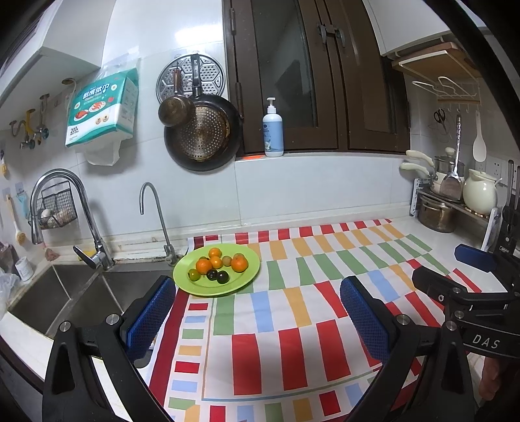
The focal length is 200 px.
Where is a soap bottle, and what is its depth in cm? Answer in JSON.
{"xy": [272, 130], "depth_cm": 54.5}
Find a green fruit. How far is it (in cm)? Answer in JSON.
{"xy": [194, 275], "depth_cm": 43.9}
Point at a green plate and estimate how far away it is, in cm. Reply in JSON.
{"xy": [247, 281], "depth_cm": 41.5}
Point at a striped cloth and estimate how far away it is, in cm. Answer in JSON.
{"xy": [292, 312], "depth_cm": 34.3}
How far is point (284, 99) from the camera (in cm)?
57.8
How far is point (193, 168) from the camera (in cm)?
54.1
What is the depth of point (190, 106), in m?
0.431
